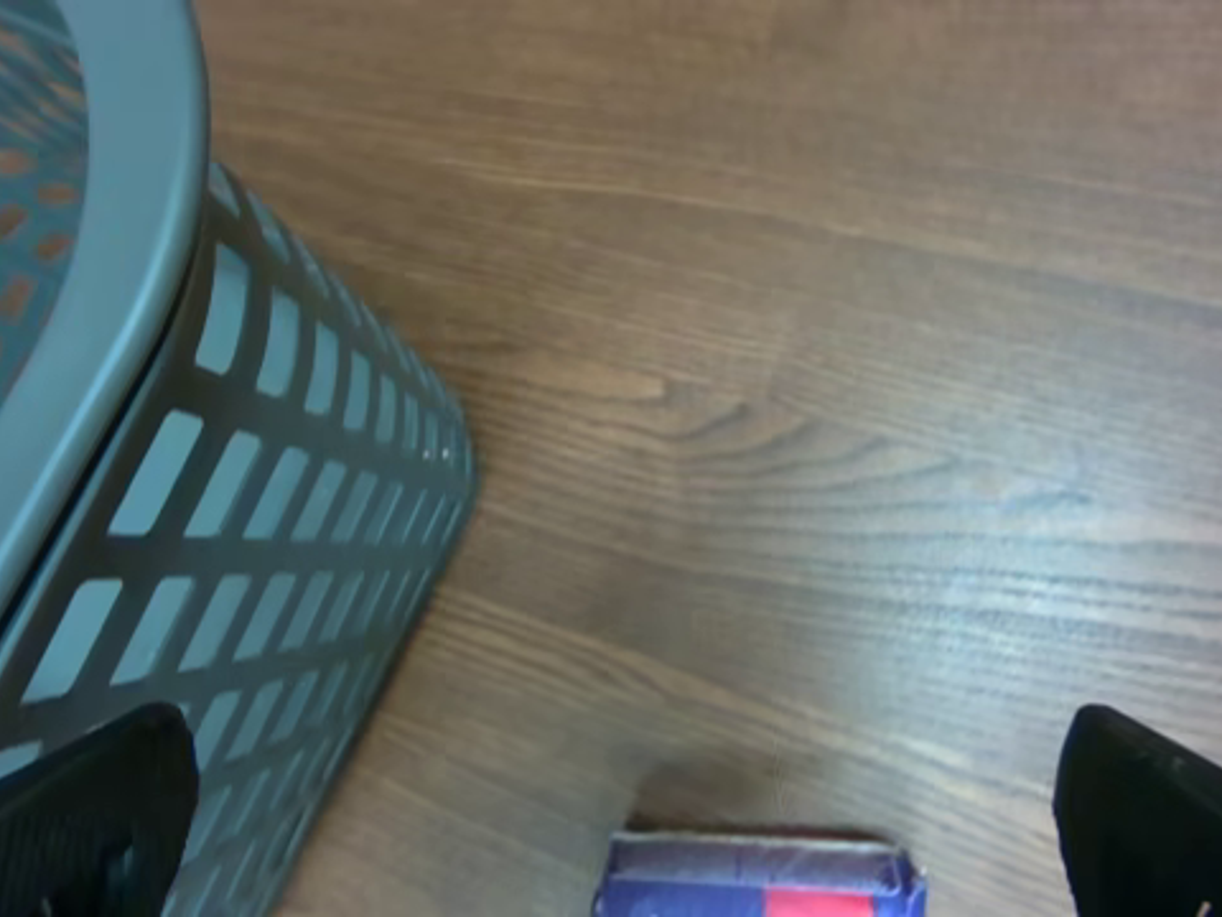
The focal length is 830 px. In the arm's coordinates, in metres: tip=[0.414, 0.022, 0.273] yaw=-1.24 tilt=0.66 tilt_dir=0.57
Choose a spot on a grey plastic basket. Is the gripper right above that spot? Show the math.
Grey plastic basket: pixel (52, 500)
Going straight down, the gripper lands at: (723, 651)
Offset right in the picture ≈ -0.084 m
Offset up in the picture ≈ 0.032 m
Picture right, in the arm's axes = (cos(yaw), sin(yaw)) = (cos(-1.24), sin(-1.24)) = (0.325, -0.946)
Picture up, in the arm's axes = (-sin(yaw), cos(yaw)) = (0.946, 0.325)
Move = offset right * picture right + offset up * picture up = -0.084 * (0.325, -0.946) + 0.032 * (0.946, 0.325) = (0.003, 0.090) m
Target = tip + move = (0.414, 0.022) + (0.003, 0.090) = (0.417, 0.112) m
Length of the move = sqrt(0.003^2 + 0.090^2) = 0.090 m
Lined up (within 0.02 m)? 0.090 >= 0.02, so no
